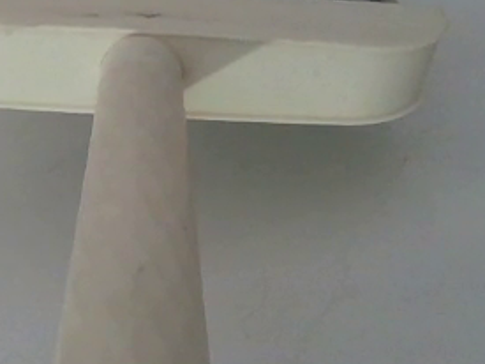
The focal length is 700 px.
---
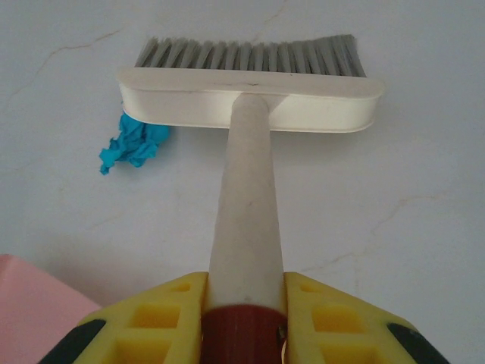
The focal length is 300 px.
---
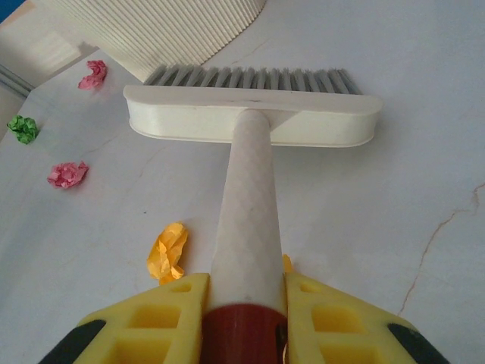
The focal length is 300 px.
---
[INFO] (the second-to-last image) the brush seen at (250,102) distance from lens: 0.153 meters.
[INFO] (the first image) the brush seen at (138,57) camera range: 0.154 meters.
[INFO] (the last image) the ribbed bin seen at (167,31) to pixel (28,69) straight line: 0.635 meters.
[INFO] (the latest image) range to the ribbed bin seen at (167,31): 0.319 meters.
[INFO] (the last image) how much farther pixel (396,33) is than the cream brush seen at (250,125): 0.083 meters.
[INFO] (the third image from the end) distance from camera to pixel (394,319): 0.207 meters.
